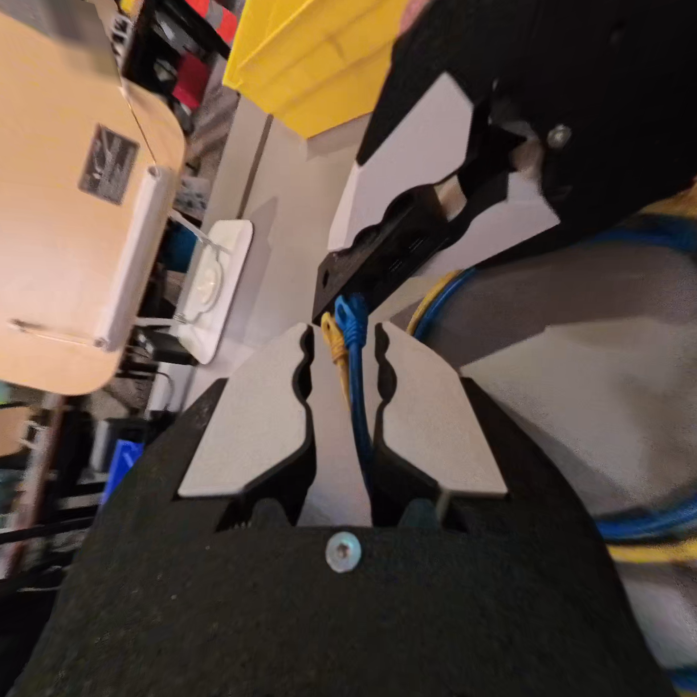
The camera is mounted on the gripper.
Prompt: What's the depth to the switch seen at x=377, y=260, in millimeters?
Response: 138 mm

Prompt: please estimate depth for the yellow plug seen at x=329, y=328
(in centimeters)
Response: 15.9 cm

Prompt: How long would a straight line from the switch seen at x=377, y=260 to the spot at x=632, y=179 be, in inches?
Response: 3.5 in

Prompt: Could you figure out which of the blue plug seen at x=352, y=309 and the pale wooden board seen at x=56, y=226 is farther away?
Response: The pale wooden board

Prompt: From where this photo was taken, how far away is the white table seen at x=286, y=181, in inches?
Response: 15.2 in

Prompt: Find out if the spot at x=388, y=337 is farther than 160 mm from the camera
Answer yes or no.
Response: No

